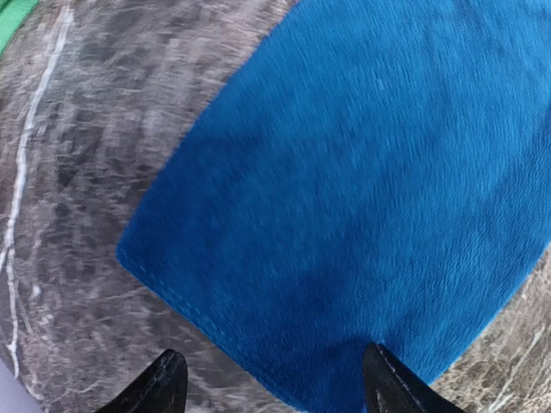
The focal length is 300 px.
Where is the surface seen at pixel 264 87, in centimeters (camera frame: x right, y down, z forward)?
(-0.1, -4.2, 9.8)

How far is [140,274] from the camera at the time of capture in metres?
0.11

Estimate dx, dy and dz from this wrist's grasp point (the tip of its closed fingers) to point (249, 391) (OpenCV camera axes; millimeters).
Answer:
(-11, 27, 19)

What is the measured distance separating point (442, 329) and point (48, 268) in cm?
19.0

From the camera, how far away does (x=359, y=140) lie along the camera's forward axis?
9.2 centimetres

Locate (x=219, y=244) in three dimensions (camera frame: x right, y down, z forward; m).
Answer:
(-0.017, 0.013, 0.105)

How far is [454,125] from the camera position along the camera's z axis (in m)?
0.09

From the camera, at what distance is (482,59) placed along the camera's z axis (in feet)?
0.26

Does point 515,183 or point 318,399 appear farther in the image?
point 318,399

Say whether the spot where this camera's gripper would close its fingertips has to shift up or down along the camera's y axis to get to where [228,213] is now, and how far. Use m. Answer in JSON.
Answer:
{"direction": "up", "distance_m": 0.052}

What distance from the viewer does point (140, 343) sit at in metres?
0.12

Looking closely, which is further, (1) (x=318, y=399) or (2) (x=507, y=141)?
(1) (x=318, y=399)

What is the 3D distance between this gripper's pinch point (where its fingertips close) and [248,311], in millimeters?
22

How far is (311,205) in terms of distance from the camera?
0.10 metres

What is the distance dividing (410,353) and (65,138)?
0.588 ft

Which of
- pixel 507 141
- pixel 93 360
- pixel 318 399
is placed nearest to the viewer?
pixel 507 141

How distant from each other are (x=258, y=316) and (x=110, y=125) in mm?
101

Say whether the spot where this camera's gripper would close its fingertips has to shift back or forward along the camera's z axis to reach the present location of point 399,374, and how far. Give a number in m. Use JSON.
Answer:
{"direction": "back", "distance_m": 0.025}

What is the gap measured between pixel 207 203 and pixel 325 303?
2.15 inches

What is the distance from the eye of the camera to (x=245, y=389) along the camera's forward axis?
11.2 cm

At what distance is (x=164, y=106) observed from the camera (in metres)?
0.11

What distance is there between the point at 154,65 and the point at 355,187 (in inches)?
3.67

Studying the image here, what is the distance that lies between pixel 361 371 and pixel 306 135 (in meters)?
0.09

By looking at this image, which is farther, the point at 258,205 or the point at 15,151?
the point at 15,151

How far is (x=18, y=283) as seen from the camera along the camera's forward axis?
5.47 inches

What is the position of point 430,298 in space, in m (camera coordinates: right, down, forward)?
(0.057, 0.032, 0.090)

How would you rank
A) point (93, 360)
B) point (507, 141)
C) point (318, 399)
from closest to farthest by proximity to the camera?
point (507, 141)
point (318, 399)
point (93, 360)
